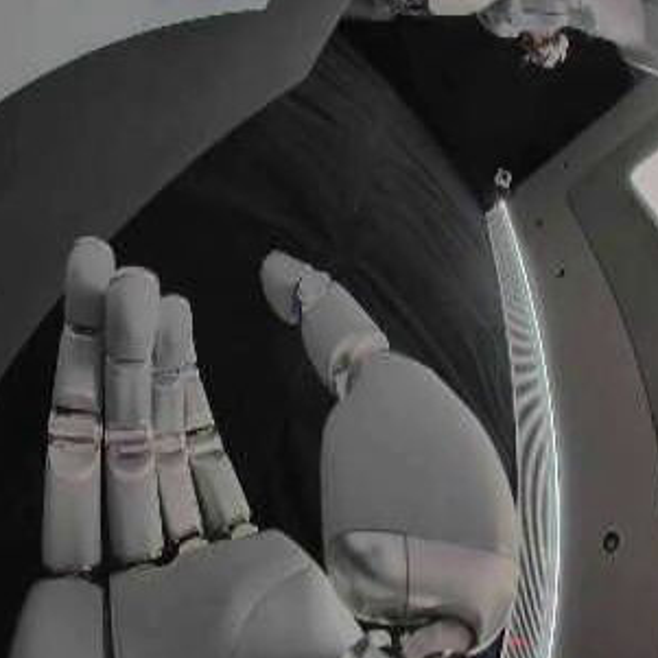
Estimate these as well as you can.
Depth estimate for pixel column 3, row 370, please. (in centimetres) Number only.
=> 13.4
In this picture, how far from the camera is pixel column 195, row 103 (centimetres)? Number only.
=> 24.9
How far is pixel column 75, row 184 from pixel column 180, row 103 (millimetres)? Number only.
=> 123
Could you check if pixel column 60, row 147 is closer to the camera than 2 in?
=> no
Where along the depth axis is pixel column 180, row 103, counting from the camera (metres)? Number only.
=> 0.219
